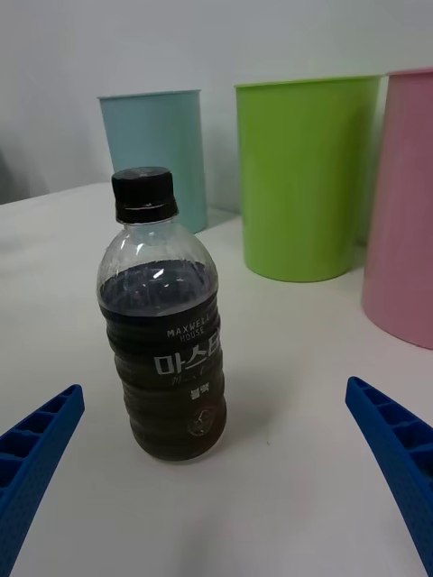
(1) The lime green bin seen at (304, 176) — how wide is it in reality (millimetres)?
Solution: 146 millimetres
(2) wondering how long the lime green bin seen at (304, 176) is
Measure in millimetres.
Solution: My estimate is 221 millimetres.
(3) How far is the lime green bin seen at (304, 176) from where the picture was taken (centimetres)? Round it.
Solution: Looks like 38 centimetres.
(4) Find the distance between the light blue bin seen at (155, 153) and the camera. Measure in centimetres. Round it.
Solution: Its depth is about 53 centimetres.
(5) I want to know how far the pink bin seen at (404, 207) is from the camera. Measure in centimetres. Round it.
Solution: Maybe 29 centimetres.
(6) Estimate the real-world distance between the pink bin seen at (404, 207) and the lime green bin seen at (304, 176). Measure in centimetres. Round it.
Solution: It's about 12 centimetres.
